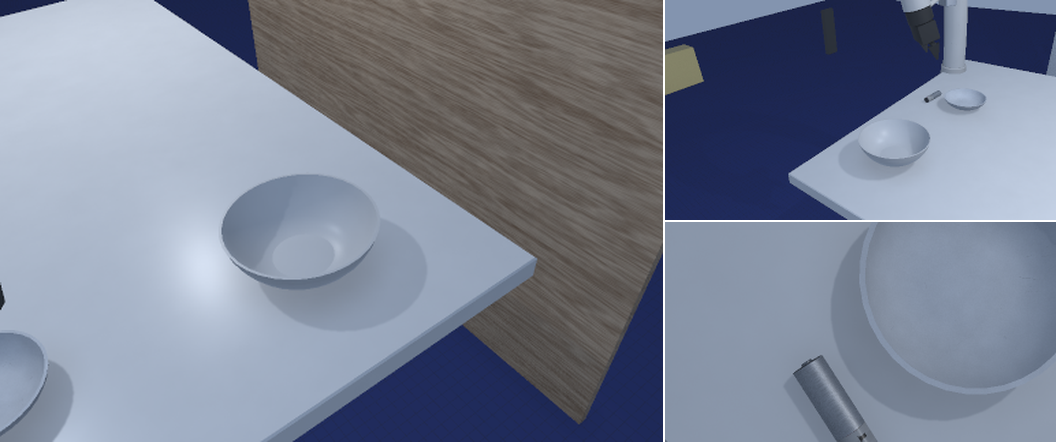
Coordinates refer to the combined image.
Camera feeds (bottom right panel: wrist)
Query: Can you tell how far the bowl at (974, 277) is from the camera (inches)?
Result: 11.1 inches from the camera.
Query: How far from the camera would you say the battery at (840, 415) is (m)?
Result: Approximately 0.257 metres.
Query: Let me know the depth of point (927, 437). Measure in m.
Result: Close to 0.280 metres.
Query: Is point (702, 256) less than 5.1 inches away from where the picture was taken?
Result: No
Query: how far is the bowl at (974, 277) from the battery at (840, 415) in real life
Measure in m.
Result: Best guess: 0.107 metres.
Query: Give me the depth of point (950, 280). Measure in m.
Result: Maybe 0.280 metres.
